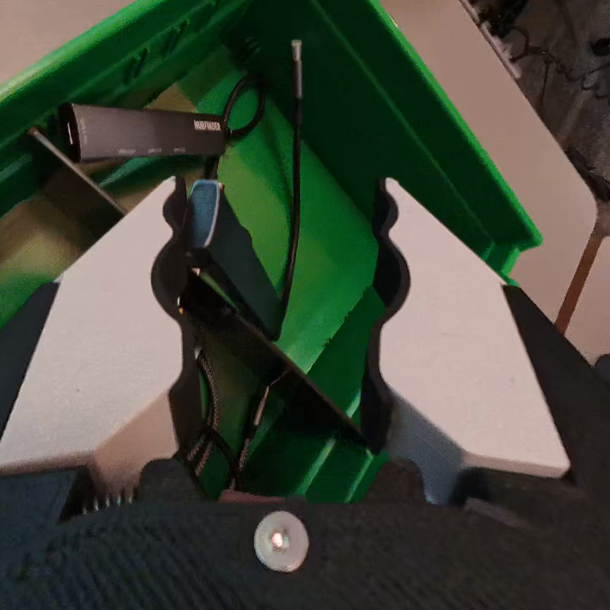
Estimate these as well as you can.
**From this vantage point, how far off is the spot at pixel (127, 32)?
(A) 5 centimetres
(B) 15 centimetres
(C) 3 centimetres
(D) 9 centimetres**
(B) 15 centimetres

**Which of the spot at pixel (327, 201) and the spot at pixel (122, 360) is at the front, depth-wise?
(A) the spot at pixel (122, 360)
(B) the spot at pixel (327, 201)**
(A) the spot at pixel (122, 360)

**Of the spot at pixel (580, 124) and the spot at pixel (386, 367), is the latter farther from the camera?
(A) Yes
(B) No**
(B) No

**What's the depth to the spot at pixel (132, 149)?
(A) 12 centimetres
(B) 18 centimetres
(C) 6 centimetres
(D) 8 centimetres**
(B) 18 centimetres

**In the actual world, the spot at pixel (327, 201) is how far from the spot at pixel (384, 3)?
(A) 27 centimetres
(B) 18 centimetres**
(B) 18 centimetres

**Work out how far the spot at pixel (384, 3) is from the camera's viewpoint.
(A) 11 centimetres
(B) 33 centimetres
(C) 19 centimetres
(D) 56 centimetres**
(B) 33 centimetres

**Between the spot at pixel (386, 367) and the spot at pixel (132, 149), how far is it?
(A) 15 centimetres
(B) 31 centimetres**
(A) 15 centimetres

